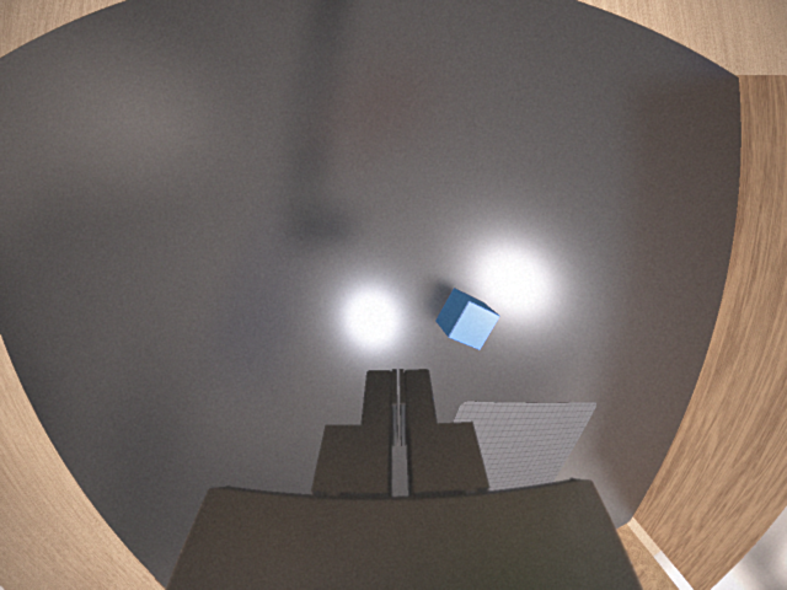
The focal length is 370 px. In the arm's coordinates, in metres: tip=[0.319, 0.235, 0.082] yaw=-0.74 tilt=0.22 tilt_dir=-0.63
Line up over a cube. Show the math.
Cube: at (466, 318)
Spot straight below the gripper: (353, 276)
Error right in the image ≈ 0.090 m
Error up in the image ≈ -0.035 m
Image right, in the arm's axes = (cos(yaw), sin(yaw)) = (cos(-0.74), sin(-0.74)) = (0.738, -0.674)
Image up, in the arm's axes = (-sin(yaw), cos(yaw)) = (0.674, 0.738)
Move = error right × image right + error up × image up = 0.090 × (0.738, -0.674) + (-0.035) × (0.674, 0.738) = (0.043, -0.086) m
Target = tip + move = (0.319, 0.235) + (0.043, -0.086) = (0.362, 0.149) m
Distance to move = √(0.043² + (-0.086)²) = 0.096 m
Lined up before the move (within 0.02 m)? 0.096 ≥ 0.02, so no
